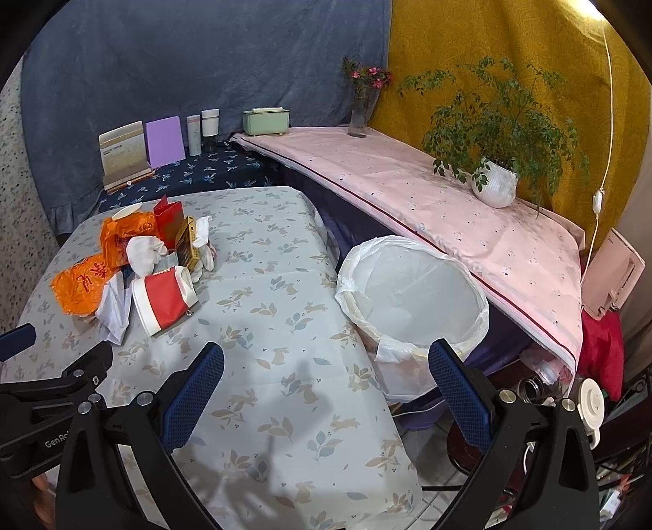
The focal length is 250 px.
Question: How far does the spot at 199,268 lie from the point of view of this shot?
Answer: 352 millimetres

Question: how far away is the spot at 472,81 from the camera in this shot
Answer: 662 millimetres

Question: Find the depth of the spot at 496,314.
Answer: 491 millimetres

Question: Range to the bin at 412,294?
Answer: 512 millimetres

Question: What's the depth of the spot at 375,129 in this frame?
Answer: 1219 millimetres

Question: Hey, which is nearer the camera, the spot at 245,107 or the spot at 368,158?
Answer: The spot at 368,158

Question: Say how far the spot at 496,314 is from the bin at 412,294.
Answer: 222 millimetres

